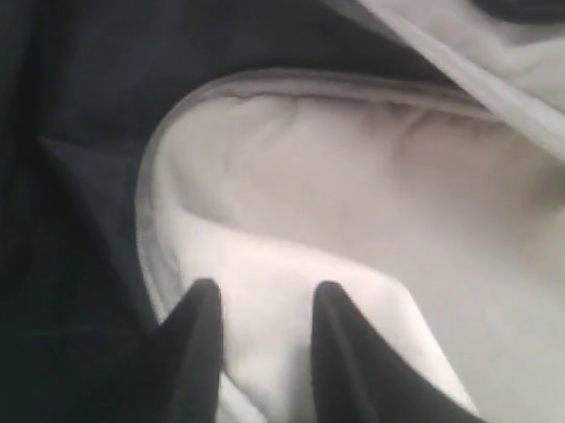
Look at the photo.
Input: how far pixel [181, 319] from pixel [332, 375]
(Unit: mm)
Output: 29
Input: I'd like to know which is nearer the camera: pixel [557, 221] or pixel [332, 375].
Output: pixel [332, 375]
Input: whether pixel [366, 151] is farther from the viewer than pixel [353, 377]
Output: yes
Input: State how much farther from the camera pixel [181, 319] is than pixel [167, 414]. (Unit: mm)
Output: 28
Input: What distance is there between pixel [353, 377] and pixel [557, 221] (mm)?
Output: 137
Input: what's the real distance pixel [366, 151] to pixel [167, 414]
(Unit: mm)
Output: 127
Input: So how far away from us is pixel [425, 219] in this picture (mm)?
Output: 179
